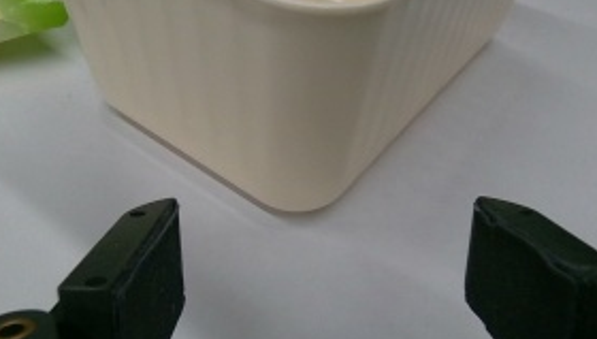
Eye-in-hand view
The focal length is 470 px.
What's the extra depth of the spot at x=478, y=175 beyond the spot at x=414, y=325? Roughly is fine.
2 inches
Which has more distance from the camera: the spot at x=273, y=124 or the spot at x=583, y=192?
the spot at x=583, y=192
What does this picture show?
A cream-coloured ribbed container with a rounded corner sits on a white surface between two black gripper fingers, with part of something bright green at the upper left.
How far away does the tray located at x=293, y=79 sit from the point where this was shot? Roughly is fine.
5 inches
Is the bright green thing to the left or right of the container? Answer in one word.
Left
